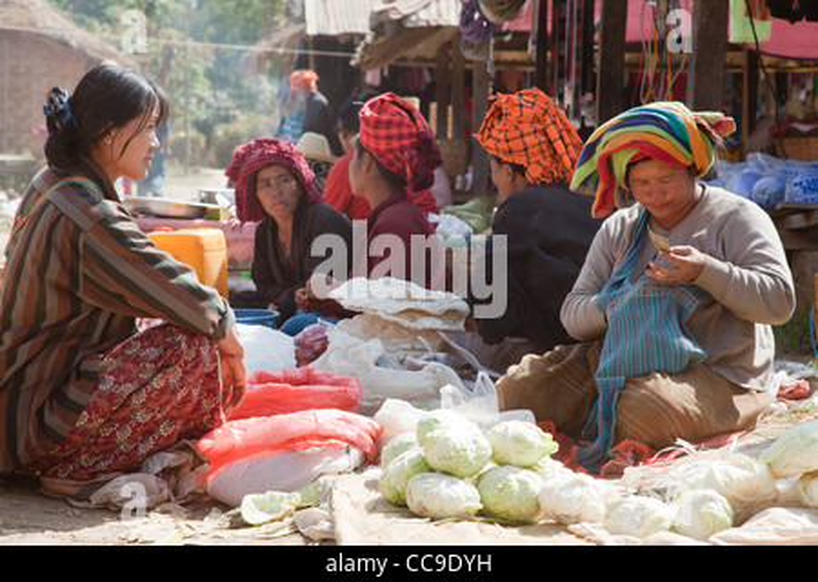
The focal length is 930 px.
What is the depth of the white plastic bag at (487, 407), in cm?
321.5
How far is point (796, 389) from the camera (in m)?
3.787
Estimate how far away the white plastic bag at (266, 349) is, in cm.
406.4
